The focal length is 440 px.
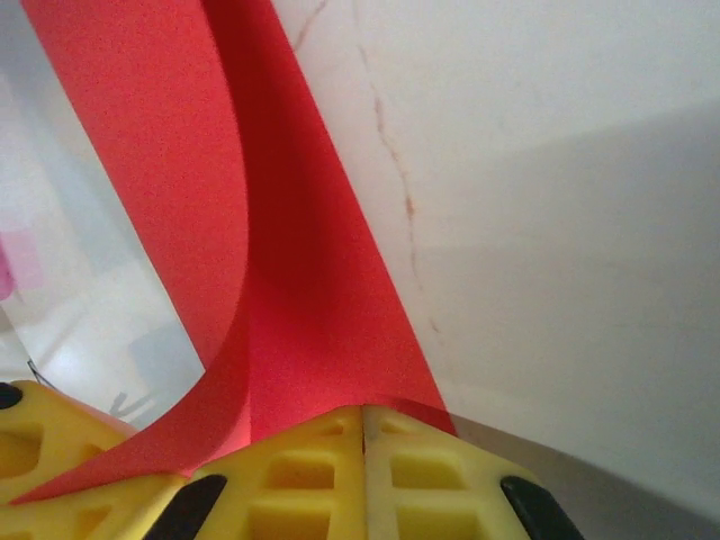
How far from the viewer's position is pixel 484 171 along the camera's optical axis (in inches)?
2.49

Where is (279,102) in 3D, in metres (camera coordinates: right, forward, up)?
(-0.014, 0.080, 0.031)

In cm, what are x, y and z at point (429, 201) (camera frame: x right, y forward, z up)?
(1.2, 7.2, 1.1)

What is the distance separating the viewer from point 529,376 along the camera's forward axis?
2.86 inches

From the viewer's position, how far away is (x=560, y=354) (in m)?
0.067

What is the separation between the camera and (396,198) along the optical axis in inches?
2.98

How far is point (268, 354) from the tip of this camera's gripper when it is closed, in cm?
3.2

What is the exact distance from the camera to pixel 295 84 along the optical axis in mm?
78

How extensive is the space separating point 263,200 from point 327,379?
0.042 meters

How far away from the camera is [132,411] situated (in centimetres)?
29.2

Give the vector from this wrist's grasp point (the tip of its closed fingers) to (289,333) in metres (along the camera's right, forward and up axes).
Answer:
(-0.017, 0.009, 0.019)

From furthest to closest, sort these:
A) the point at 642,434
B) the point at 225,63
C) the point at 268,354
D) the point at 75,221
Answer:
the point at 75,221 > the point at 268,354 > the point at 225,63 > the point at 642,434

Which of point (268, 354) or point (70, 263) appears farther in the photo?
point (70, 263)

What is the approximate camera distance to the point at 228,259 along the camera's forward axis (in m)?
0.114

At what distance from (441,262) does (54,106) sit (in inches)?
6.31

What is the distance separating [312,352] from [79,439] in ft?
0.163

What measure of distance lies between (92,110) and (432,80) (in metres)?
0.121

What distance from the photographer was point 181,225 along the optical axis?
0.413 feet

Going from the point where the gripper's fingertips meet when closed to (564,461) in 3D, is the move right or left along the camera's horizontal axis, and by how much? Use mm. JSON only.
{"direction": "right", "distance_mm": 34}

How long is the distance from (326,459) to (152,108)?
9.4cm

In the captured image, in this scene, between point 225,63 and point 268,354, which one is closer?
point 225,63

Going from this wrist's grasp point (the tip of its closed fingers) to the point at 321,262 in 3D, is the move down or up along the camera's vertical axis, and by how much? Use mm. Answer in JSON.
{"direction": "up", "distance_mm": 35}

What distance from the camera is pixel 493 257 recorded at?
6.8cm

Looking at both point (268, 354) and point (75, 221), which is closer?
point (268, 354)

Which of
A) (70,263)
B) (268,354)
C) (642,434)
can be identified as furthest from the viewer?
(70,263)

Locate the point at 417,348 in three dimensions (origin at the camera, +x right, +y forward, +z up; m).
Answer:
(0.012, 0.087, -0.015)

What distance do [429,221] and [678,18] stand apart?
1.56 inches
